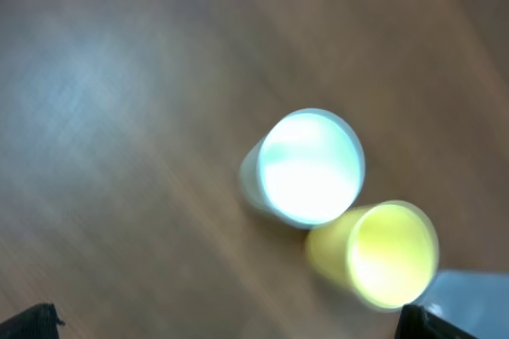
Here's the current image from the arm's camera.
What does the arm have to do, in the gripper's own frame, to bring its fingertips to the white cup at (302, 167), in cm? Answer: Move 5.7 centimetres right, 3.0 centimetres down and 18.9 centimetres forward.
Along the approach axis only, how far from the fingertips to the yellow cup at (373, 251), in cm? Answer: 19.0 centimetres ahead.
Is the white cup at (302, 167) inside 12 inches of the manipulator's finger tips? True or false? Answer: true
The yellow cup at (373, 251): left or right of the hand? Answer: Confirmed: right.
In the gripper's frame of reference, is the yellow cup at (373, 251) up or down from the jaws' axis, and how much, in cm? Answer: Go 11.0 centimetres down.
